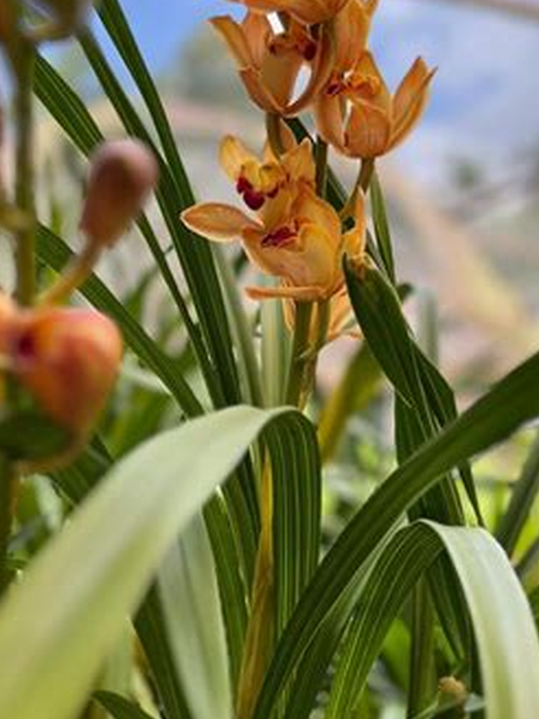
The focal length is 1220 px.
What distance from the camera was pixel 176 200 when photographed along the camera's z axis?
497 mm

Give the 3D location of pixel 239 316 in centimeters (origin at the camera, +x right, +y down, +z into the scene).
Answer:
(-1, -2, 58)

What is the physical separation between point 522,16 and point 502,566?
141 inches

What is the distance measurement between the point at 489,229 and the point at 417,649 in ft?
21.7

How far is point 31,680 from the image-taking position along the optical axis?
22cm

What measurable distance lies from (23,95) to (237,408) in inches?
4.4

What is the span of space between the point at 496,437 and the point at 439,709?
0.36ft

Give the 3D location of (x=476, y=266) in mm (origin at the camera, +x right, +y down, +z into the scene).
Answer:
(874, -394, 5193)

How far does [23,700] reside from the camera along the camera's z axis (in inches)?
8.4

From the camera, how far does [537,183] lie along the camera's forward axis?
599 centimetres

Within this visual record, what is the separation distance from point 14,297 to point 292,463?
0.16m

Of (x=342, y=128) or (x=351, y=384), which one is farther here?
(x=351, y=384)

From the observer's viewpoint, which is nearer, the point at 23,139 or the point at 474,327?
the point at 23,139

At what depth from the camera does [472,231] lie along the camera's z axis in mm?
7009

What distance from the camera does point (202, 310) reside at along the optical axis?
495mm

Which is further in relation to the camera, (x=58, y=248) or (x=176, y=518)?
(x=58, y=248)

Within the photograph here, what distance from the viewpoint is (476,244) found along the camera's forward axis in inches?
269

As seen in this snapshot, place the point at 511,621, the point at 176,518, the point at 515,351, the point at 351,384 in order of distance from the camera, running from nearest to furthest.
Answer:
the point at 176,518, the point at 511,621, the point at 351,384, the point at 515,351

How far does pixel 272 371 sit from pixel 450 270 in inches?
183

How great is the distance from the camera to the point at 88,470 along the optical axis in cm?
43

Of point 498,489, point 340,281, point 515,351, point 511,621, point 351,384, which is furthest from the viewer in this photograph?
point 515,351

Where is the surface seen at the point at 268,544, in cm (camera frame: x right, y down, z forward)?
(0, 7, 48)

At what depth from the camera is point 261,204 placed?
1.56 feet
